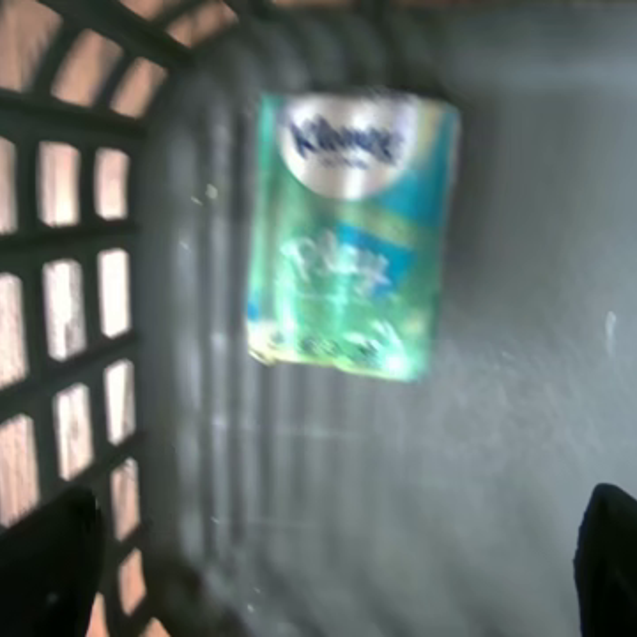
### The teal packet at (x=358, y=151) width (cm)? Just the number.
5.1

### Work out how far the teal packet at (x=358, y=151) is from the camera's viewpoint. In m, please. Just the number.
0.150

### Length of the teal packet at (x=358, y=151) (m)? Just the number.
0.073

